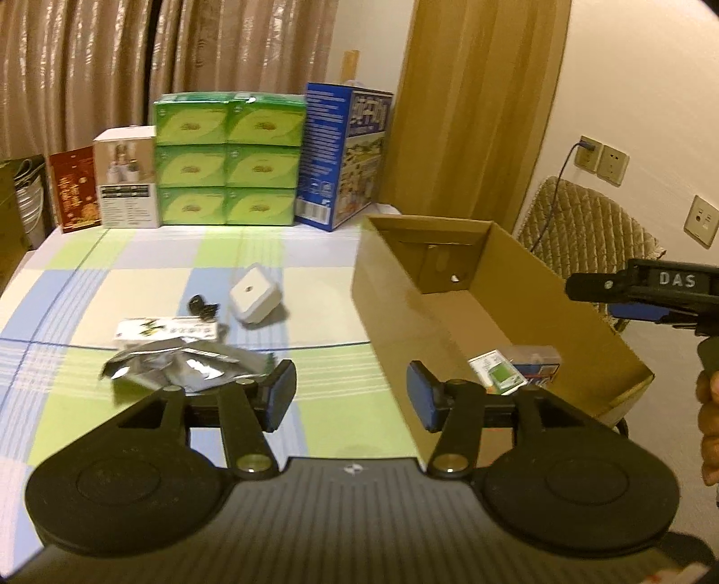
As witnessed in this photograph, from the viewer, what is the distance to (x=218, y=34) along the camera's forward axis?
1024 mm

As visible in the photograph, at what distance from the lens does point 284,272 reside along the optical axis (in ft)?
1.658

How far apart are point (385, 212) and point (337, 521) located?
76.2 cm

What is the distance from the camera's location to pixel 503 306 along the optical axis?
1.509 feet

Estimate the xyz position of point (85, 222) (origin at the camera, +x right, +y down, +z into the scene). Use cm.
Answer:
(-52.9, -12.4, 49.9)

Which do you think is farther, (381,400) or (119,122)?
(119,122)

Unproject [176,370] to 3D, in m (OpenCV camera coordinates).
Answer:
(-0.174, 0.084, 0.291)

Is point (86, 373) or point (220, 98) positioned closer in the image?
point (86, 373)

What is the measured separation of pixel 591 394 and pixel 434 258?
0.944 ft

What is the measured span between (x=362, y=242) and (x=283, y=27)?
124.5 cm

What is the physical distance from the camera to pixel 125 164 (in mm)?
466

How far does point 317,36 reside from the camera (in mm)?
1194

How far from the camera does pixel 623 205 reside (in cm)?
61.2

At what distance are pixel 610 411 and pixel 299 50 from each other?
1.575m

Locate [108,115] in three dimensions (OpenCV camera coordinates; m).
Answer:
(-1.087, -0.757, 1.049)

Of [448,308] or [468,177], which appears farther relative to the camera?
[468,177]

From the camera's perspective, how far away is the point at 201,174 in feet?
1.730

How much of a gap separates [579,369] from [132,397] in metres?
0.495

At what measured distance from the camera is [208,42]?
3.424ft

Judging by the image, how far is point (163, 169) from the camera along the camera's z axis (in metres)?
0.500

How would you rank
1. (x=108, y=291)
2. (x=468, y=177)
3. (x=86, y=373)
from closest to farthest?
(x=86, y=373) < (x=108, y=291) < (x=468, y=177)

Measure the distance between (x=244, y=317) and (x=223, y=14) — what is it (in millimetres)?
1372

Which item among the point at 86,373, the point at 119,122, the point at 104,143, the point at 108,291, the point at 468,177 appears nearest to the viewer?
the point at 86,373
